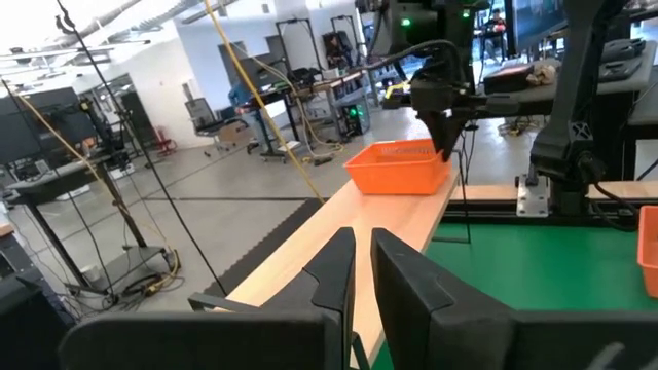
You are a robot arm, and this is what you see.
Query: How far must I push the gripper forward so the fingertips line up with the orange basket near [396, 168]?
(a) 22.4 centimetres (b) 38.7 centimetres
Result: b
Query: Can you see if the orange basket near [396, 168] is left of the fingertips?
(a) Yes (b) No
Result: b
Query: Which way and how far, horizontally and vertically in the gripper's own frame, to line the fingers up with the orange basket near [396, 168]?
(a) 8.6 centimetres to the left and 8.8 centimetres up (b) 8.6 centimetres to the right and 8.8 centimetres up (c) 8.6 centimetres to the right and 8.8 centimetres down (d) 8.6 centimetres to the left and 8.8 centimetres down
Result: c
